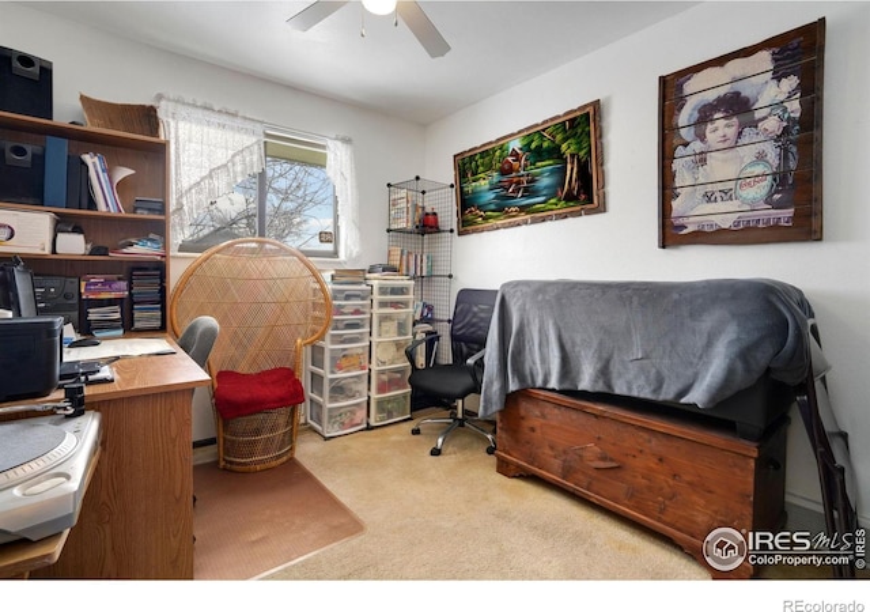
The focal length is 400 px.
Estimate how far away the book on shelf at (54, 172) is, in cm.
190.6
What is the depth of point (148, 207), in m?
2.195
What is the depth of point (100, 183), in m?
2.047
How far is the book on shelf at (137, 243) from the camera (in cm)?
217.9
